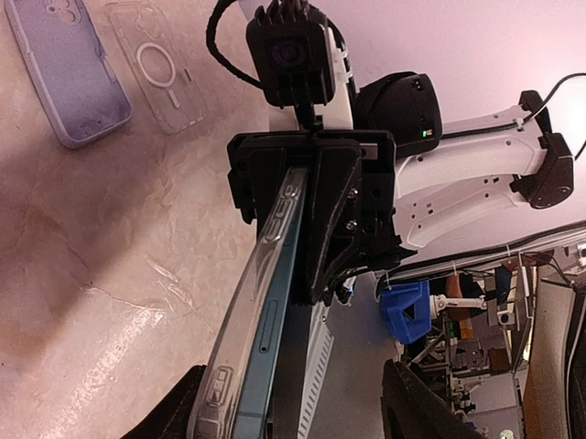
> Compute the depth of the spot at (87,290) in camera coordinates. Give it in meters. Number only.
0.184
> Under 0.2 metres from the camera, the spot at (240,228)? True or false?
False
> What depth would a depth sensor at the camera report for the spot at (374,187)? Give it in meters. Number only.
0.184
> Guess how far the spot at (38,270) is from the lens. Give it in meters. Number only.
0.155
